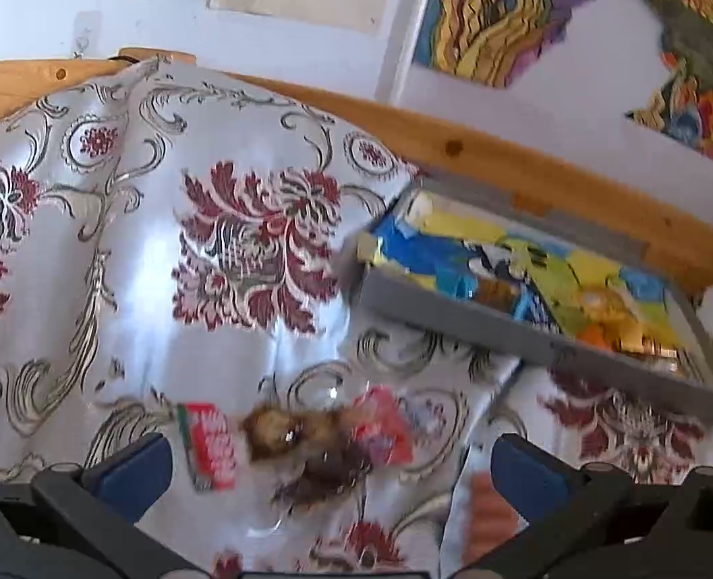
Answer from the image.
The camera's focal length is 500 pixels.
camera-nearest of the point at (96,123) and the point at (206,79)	The point at (96,123)
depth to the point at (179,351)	31.4 centimeters
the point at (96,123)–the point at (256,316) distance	24.8 centimeters
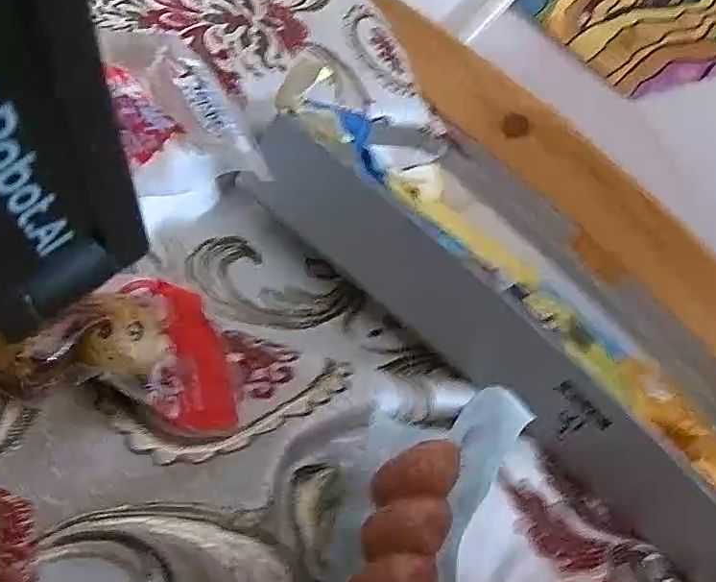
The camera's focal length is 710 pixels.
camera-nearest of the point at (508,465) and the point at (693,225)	The point at (508,465)
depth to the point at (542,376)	25.9 centimeters
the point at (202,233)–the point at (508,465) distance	15.3 centimeters
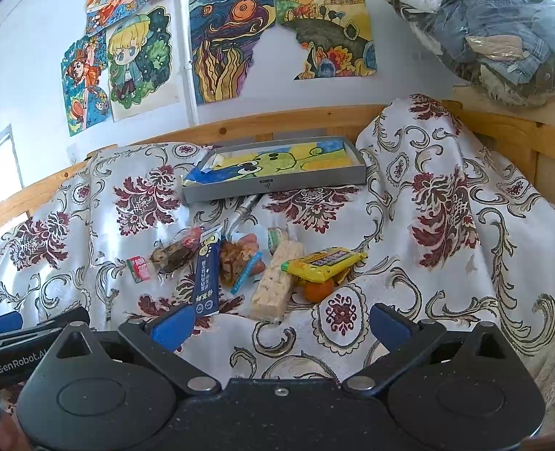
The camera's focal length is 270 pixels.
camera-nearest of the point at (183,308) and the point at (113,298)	The point at (183,308)
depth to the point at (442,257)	26.8 centimeters
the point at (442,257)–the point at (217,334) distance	26.0 centimeters
